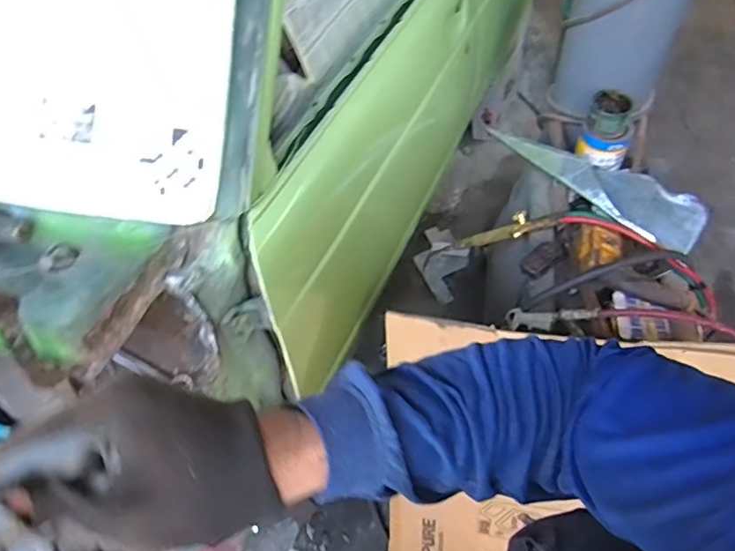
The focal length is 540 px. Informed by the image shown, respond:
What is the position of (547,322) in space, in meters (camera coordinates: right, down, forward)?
(0.348, 0.091, 1.016)

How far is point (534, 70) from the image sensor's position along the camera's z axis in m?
2.593

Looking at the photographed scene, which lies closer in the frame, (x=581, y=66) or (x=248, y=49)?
(x=248, y=49)

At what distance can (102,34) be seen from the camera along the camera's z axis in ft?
2.198

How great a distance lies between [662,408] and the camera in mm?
283

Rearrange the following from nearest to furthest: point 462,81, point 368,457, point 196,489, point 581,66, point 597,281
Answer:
point 196,489
point 368,457
point 597,281
point 581,66
point 462,81

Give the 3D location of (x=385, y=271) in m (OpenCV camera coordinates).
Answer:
(0.049, -0.006, 1.346)

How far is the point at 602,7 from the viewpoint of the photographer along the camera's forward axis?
3.469 feet

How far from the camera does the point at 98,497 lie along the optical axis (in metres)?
0.244

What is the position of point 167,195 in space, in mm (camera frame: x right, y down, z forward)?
(-233, -93, 662)

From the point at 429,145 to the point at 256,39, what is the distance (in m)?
0.711

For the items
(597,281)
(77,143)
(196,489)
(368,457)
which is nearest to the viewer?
(196,489)

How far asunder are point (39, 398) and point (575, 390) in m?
0.633

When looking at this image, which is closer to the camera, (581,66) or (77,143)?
(77,143)

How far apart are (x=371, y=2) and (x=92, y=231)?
2.363ft

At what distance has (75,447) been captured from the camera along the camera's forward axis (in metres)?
0.250

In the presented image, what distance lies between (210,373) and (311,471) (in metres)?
0.478

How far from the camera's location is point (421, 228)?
6.706ft

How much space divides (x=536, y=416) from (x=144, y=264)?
1.612 feet

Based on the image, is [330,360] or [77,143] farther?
[330,360]

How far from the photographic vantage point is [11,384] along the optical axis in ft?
2.221

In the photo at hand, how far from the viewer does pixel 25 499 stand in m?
0.237

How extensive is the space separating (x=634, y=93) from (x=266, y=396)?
1000 mm
